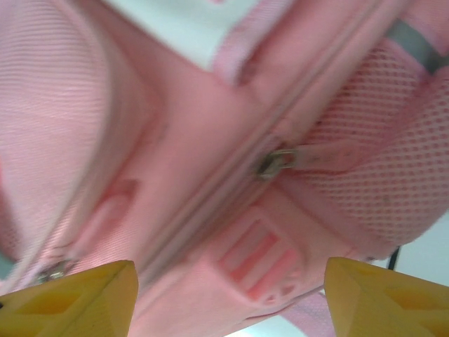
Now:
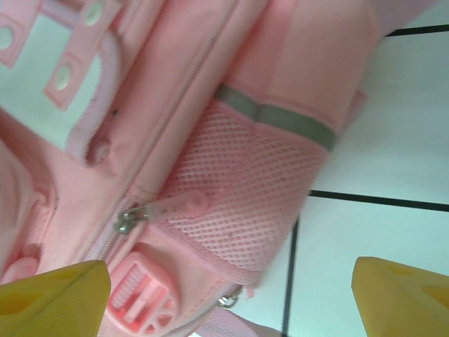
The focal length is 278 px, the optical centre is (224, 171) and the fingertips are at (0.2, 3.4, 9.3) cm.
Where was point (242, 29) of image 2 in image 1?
out of view
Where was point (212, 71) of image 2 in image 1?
out of view
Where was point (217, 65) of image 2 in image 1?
out of view
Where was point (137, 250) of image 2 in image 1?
[258, 204]
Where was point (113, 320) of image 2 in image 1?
[223, 285]
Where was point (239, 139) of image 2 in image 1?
[403, 87]
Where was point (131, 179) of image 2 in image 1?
[282, 112]
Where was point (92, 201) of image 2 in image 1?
[223, 134]
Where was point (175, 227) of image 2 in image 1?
[310, 182]
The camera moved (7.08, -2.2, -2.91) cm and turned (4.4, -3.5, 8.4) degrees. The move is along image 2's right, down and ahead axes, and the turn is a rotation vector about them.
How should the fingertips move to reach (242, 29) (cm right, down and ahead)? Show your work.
In image 1: out of view, so can't triangulate
Estimated depth: about 12.8 cm
Right of the camera = (x - centre x) * depth / focal length = (242 - 224) * 12.8 / 278 = 0.8 cm
Down from the camera = (y - centre y) * depth / focal length = (29 - 171) * 12.8 / 278 = -6.5 cm
Offset = (right, down, depth) - fingertips = (0.8, -6.5, 12.8) - (0.2, 3.4, 9.3) = (0.6, -9.9, 3.5) cm
Between the fingers? no
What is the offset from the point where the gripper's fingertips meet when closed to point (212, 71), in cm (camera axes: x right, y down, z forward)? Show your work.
In image 1: out of view, so can't triangulate
Estimated depth: about 13.0 cm
Right of the camera = (x - centre x) * depth / focal length = (212 - 224) * 13.0 / 278 = -0.6 cm
Down from the camera = (y - centre y) * depth / focal length = (71 - 171) * 13.0 / 278 = -4.7 cm
Offset = (right, down, depth) - fingertips = (-0.6, -4.7, 13.0) - (0.2, 3.4, 9.3) = (-0.8, -8.1, 3.7) cm
Between the fingers? no
